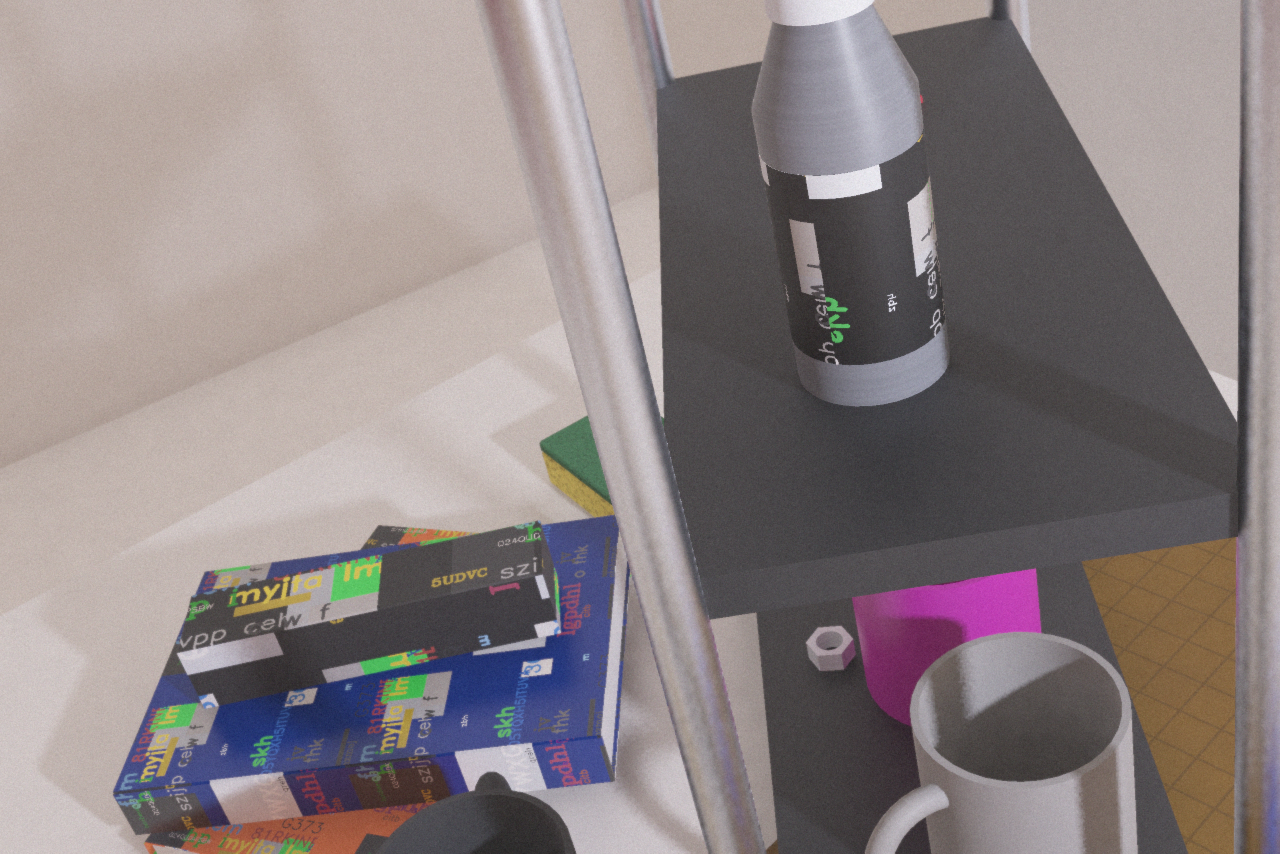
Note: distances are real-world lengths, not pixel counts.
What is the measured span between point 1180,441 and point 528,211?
2.698 m

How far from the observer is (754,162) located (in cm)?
62.7

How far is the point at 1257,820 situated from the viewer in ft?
1.531

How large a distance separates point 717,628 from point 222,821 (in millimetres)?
257

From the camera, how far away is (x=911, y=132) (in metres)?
0.433

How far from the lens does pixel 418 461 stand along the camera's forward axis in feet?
3.231

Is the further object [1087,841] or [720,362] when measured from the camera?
[1087,841]

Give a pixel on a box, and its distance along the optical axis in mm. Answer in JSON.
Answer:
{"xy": [371, 615], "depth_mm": 738}

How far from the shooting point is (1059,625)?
0.729 meters

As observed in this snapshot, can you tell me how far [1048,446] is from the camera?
43.9 cm

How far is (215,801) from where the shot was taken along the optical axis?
727 mm

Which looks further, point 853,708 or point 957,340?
point 853,708

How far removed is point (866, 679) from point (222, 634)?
0.303m

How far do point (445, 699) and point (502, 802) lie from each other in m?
0.136

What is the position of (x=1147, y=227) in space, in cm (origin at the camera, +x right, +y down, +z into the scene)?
(38.6, -15.2, 119.6)

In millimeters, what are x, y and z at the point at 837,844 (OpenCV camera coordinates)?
(82, 173, 652)

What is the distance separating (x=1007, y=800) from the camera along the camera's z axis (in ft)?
1.774

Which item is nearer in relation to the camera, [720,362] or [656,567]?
[656,567]
